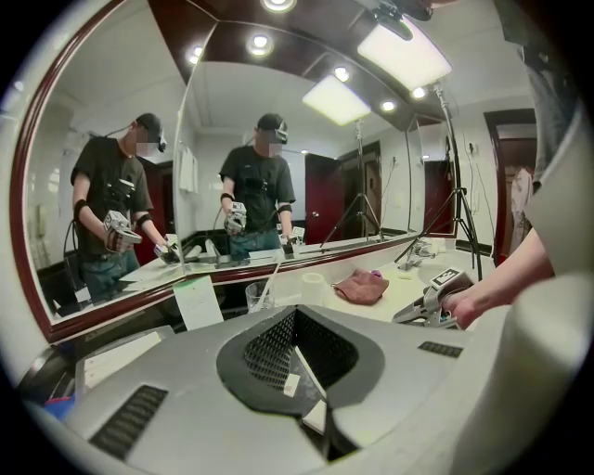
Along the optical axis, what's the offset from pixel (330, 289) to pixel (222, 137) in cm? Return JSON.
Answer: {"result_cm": 95}
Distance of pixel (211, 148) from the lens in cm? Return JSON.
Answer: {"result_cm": 142}
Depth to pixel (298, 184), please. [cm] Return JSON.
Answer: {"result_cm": 197}
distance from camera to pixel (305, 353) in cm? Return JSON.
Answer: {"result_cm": 9}
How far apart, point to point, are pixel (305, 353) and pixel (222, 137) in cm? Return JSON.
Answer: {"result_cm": 210}
